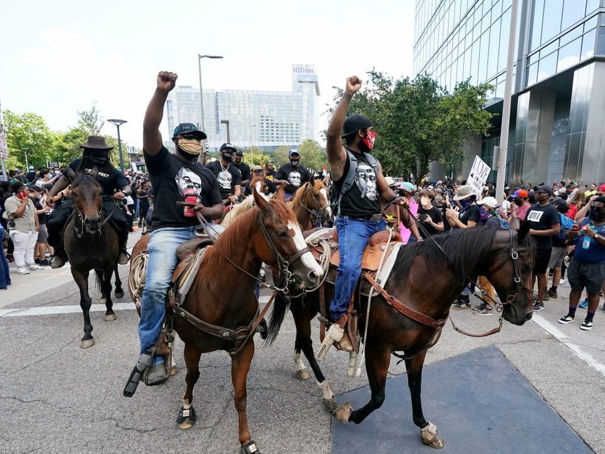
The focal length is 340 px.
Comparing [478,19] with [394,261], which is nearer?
[394,261]

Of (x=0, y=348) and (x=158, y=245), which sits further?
(x=0, y=348)

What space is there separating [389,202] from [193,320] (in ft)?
6.86

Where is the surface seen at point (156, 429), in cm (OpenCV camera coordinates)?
(-138, 192, 323)

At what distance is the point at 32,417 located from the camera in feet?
11.2

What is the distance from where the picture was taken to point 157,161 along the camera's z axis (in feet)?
9.91

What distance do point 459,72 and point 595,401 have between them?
3159cm

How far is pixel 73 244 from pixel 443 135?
19584mm

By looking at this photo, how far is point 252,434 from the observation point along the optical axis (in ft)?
10.3

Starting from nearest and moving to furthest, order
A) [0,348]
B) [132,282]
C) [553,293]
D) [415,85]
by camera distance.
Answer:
[132,282] < [0,348] < [553,293] < [415,85]

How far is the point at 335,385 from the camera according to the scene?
3.86 metres

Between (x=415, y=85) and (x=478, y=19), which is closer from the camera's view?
(x=415, y=85)

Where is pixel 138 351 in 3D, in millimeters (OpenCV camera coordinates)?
(-2265, 1717, 4716)

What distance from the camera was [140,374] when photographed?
9.58 ft

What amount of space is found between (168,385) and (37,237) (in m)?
7.99

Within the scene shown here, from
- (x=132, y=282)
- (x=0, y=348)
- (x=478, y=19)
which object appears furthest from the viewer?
(x=478, y=19)

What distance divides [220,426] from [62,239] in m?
4.53

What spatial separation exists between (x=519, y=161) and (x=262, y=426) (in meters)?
22.6

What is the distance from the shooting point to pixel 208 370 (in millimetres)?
4179

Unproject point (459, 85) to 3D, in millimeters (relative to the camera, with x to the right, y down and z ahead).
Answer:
(9756, -8762, 20754)

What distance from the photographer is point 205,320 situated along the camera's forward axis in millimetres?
2810

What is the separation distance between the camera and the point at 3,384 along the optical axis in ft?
13.0

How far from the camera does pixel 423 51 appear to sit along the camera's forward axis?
42.2 meters
